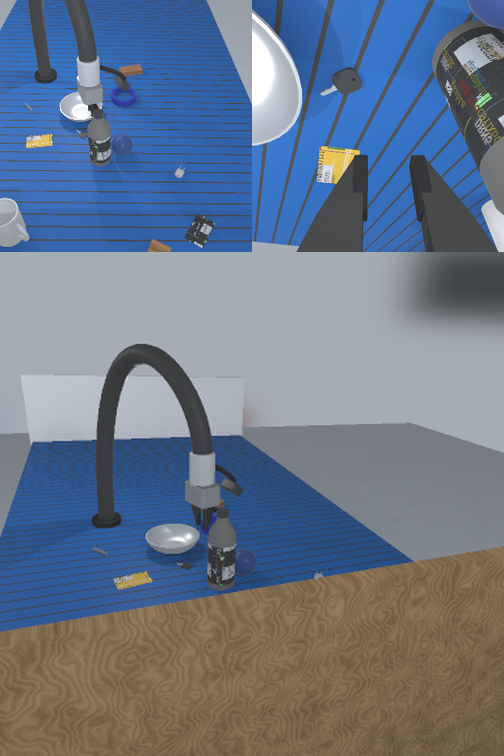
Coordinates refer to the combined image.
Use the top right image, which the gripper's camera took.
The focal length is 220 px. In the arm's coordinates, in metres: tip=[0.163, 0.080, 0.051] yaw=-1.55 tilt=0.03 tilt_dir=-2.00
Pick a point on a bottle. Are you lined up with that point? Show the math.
Bottle: at (499, 116)
Where the gripper would land: (377, 55)
Gap right in the image ≈ 0.059 m
Gap up in the image ≈ 0.018 m (measured parallel to the ground, though from here the point appears below the landing spot)
Image right, in the arm's axes = (cos(yaw), sin(yaw)) = (cos(-1.55), sin(-1.55)) = (0.021, -1.000)
Image up, in the arm's axes = (-sin(yaw), cos(yaw)) = (1.000, 0.021)
Move = gap right × image right + gap up × image up = 0.059 × (0.021, -1.000) + 0.018 × (1.000, 0.021) = (0.019, -0.059) m
Goal = tip + move = (0.163, 0.080) + (0.019, -0.059) = (0.182, 0.021) m
Length of the move = √(0.019² + (-0.059)²) = 0.062 m
Lined up (within 0.02 m)? 0.062 ≥ 0.02, so no
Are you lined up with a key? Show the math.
Key: at (344, 82)
Where the gripper would land: (377, 55)
Gap right in the image ≈ -0.033 m
Gap up in the image ≈ -0.026 m
Image right, in the arm's axes = (cos(yaw), sin(yaw)) = (cos(-1.55), sin(-1.55)) = (0.021, -1.000)
Image up, in the arm's axes = (-sin(yaw), cos(yaw)) = (1.000, 0.021)
Move = gap right × image right + gap up × image up = -0.033 × (0.021, -1.000) + (-0.026) × (1.000, 0.021) = (-0.027, 0.032) m
Goal = tip + move = (0.163, 0.080) + (-0.027, 0.032) = (0.136, 0.112) m
Length of the move = √((-0.027)² + 0.032²) = 0.042 m
Lined up (within 0.02 m)? 0.042 ≥ 0.02, so no
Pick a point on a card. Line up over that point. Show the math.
Card: at (333, 163)
Where the gripper would land: (377, 55)
Gap right in the image ≈ -0.059 m
Gap up in the image ≈ -0.161 m
Image right, in the arm's axes = (cos(yaw), sin(yaw)) = (cos(-1.55), sin(-1.55)) = (0.021, -1.000)
Image up, in the arm's axes = (-sin(yaw), cos(yaw)) = (1.000, 0.021)
Move = gap right × image right + gap up × image up = -0.059 × (0.021, -1.000) + (-0.161) × (1.000, 0.021) = (-0.162, 0.056) m
Goal = tip + move = (0.163, 0.080) + (-0.162, 0.056) = (0.001, 0.136) m
Length of the move = √((-0.162)² + 0.056²) = 0.171 m
Lined up to begin with (within 0.02 m)? 0.171 ≥ 0.02, so no
